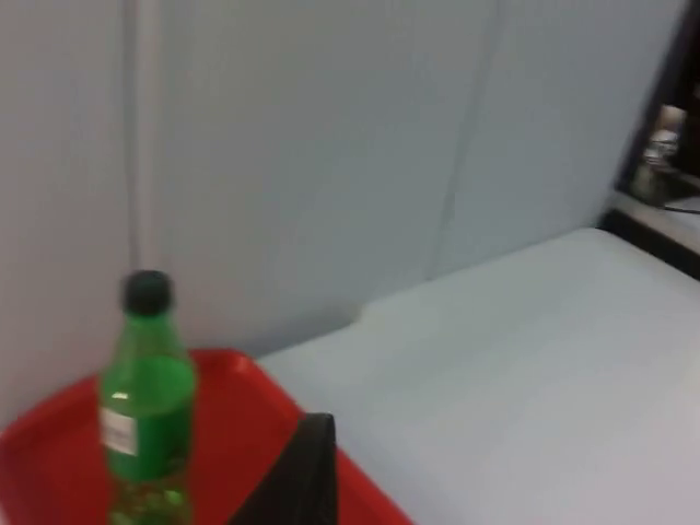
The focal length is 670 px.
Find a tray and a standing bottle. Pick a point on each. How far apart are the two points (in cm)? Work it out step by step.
Tray: pixel (252, 439), depth ≈ 61.9 cm
Standing bottle: pixel (146, 405), depth ≈ 42.4 cm
Difference in the image plane ≈ 7.9 cm
Depth difference = 61.9 − 42.4 = 19.5 cm
Straight-line distance = √(difference in the image plane² + depth difference²) = √(7.9² + 19.5²) = 21.0 cm
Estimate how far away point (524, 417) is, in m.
0.70
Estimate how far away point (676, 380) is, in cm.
79.9
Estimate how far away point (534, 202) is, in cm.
96.1
